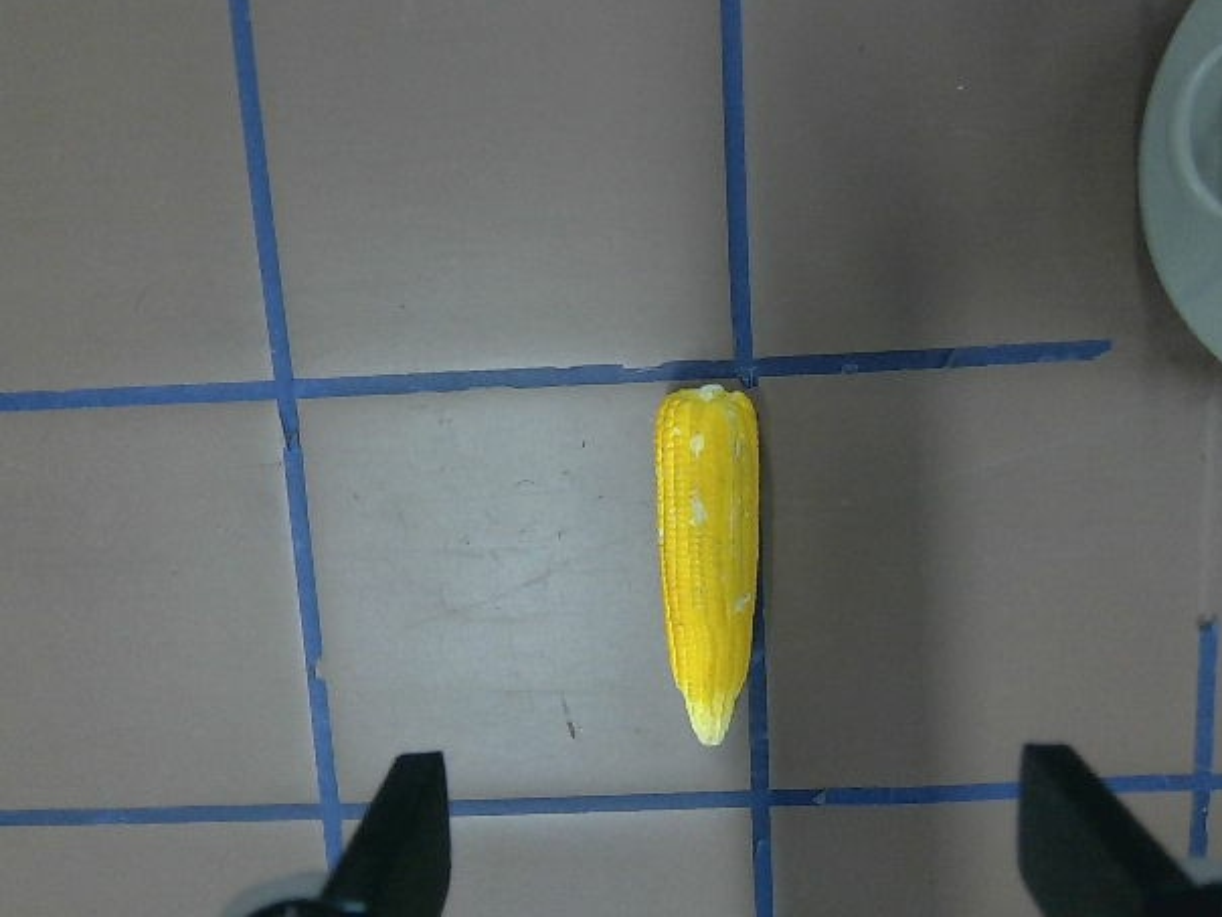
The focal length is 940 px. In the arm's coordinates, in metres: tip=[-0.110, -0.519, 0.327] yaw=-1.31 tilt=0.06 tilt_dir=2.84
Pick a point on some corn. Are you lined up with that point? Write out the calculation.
Corn: at (709, 442)
Where the gripper would land: (698, 466)
Error right in the picture ≈ 0.005 m
Error up in the picture ≈ 0.011 m
Picture right, in the arm's axes = (cos(yaw), sin(yaw)) = (cos(-1.31), sin(-1.31)) = (0.258, -0.966)
Picture up, in the arm's axes = (-sin(yaw), cos(yaw)) = (0.966, 0.258)
Move = error right × picture right + error up × picture up = 0.005 × (0.258, -0.966) + 0.011 × (0.966, 0.258) = (0.012, -0.002) m
Target = tip + move = (-0.110, -0.519) + (0.012, -0.002) = (-0.098, -0.521) m
Distance to move = √(0.012² + (-0.002)²) = 0.012 m
Lined up (within 0.02 m)? 0.012 < 0.02, so yes
